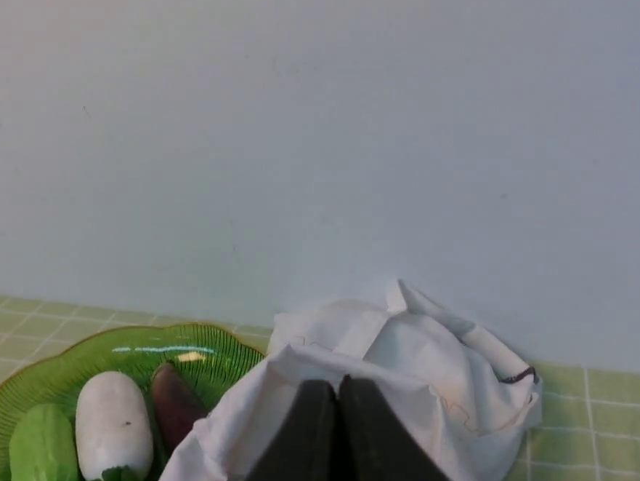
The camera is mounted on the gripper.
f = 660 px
How far does the camera sit from the surface at (438, 410)? (in cm)
42.6 cm
How far does the camera sit from the surface at (128, 372)? (in cm)
57.9 cm
How far does the camera sit from the surface at (572, 471)? (in cm)
49.8 cm
